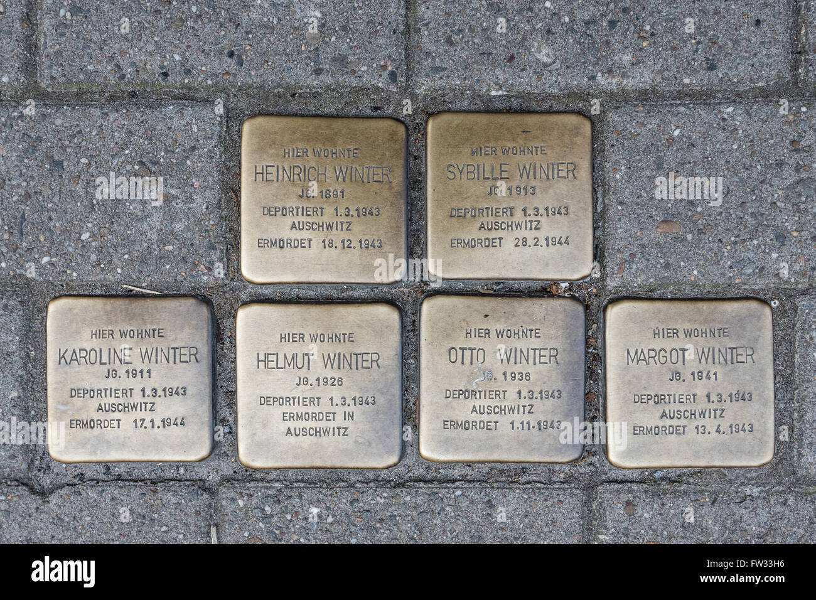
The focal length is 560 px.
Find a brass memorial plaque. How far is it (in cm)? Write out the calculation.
Position in the image: (690, 383)
Endpoints: (604, 312), (773, 455)
Apparent size = √((773 − 604)² + (455 − 312)²) = 221 px
True size ≈ 12.5 cm
Distance = focal length × true size ÷ apparent size = 560 × 12.5 ÷ 221 = 31.7 cm
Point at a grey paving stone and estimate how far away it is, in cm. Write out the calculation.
Position in the image: (397, 513)
Endpoints: (216, 513), (581, 516)
Apparent size = √((581 − 216)² + (516 − 513)²) = 365 px
True size ≈ 21.9 cm
Distance = focal length × true size ÷ apparent size = 560 × 21.9 ÷ 365 = 33.6 cm
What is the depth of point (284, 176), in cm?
31.2
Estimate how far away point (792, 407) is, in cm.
32.9
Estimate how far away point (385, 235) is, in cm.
31.4
